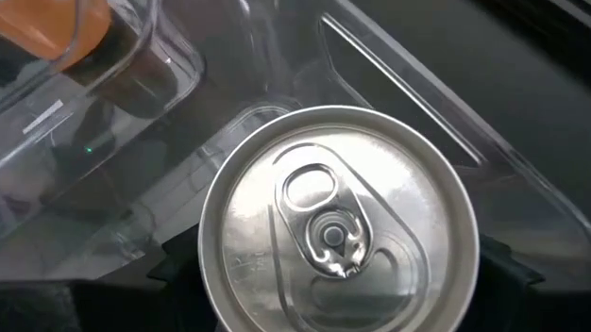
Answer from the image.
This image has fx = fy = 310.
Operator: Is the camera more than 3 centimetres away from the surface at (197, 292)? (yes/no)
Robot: yes
